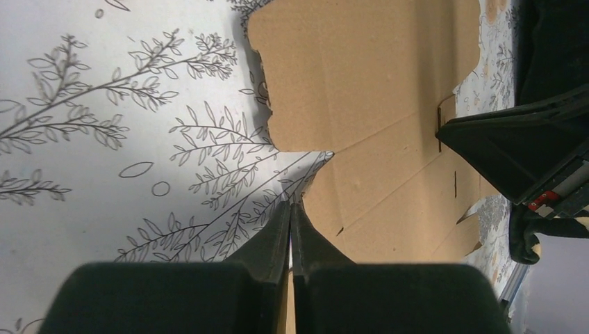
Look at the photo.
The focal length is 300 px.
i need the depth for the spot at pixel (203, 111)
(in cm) 11.8
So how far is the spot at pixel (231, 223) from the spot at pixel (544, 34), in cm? 45.4
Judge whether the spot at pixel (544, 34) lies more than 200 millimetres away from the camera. yes
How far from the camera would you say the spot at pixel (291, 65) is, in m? 0.140
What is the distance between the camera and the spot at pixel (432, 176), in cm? 26.6
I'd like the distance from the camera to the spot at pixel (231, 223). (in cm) 13.4
